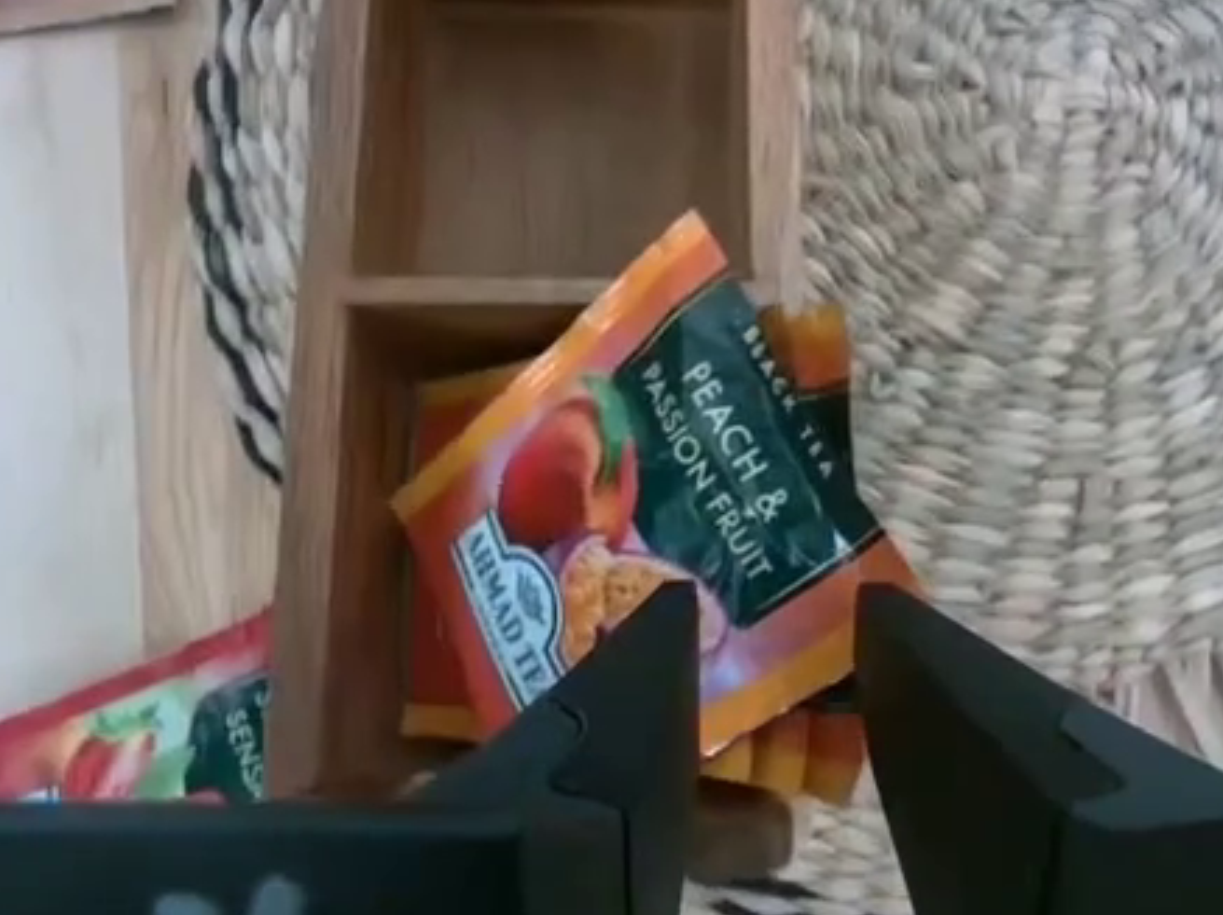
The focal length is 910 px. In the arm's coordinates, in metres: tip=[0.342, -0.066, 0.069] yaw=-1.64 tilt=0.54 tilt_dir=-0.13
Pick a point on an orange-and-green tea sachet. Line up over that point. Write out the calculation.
Orange-and-green tea sachet: at (633, 533)
Going straight down, the gripper lands at: (772, 611)
Offset right in the picture ~ -0.018 m
Offset up in the picture ~ 0.011 m
Picture right, in the arm's axes = (cos(yaw), sin(yaw)) = (cos(-1.64), sin(-1.64)) = (-0.069, -0.998)
Picture up, in the arm's axes = (-sin(yaw), cos(yaw)) = (0.998, -0.069)
Move = offset right * picture right + offset up * picture up = -0.018 * (-0.069, -0.998) + 0.011 * (0.998, -0.069) = (0.012, 0.017) m
Goal = tip + move = (0.342, -0.066) + (0.012, 0.017) = (0.354, -0.049) m
Distance to move = sqrt(0.012**2 + 0.017**2) = 0.021 m
Lined up to begin with (within 0.02 m)? 0.021 >= 0.02, so no
